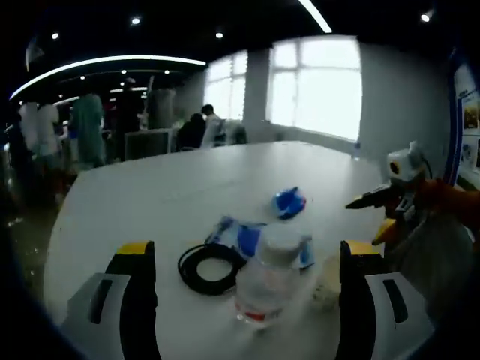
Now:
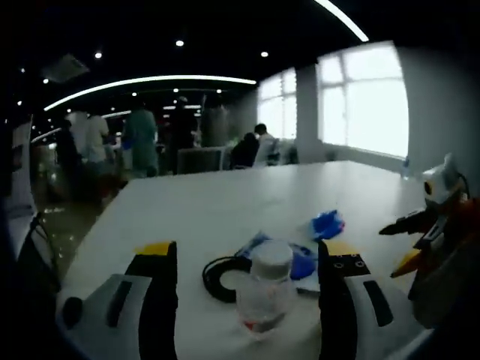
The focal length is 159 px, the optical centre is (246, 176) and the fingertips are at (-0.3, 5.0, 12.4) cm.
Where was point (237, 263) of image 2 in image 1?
[210, 251]
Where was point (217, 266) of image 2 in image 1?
[191, 256]
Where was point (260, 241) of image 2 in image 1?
[228, 224]
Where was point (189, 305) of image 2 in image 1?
[169, 301]
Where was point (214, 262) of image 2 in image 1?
[188, 253]
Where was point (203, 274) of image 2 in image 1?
[179, 267]
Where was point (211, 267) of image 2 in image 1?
[186, 258]
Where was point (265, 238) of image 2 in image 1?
[231, 221]
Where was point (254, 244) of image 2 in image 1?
[223, 227]
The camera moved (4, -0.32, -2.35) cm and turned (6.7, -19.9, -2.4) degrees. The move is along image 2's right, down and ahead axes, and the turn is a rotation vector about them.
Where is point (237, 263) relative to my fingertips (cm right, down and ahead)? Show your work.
Match in image 1: (210, 251)
Lens distortion: too large to triangulate
Depth ≈ 28.8 cm
Right of the camera ≈ -1.8 cm
Down from the camera ≈ 17.7 cm
Offset = (right, down, depth) − fingertips = (-1.8, 17.7, 28.8) − (-0.3, 5.0, 12.4) = (-1.5, 12.7, 16.4) cm
Would the fingertips close on that exact spot? no
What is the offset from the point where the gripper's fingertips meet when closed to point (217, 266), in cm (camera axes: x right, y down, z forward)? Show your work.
Match in image 1: (191, 256)
Lens distortion: too large to triangulate
Depth ≈ 27.7 cm
Right of the camera ≈ -5.8 cm
Down from the camera ≈ 18.0 cm
Offset = (right, down, depth) − fingertips = (-5.8, 18.0, 27.7) − (-0.3, 5.0, 12.4) = (-5.5, 13.0, 15.3) cm
Would the fingertips close on that exact spot? no
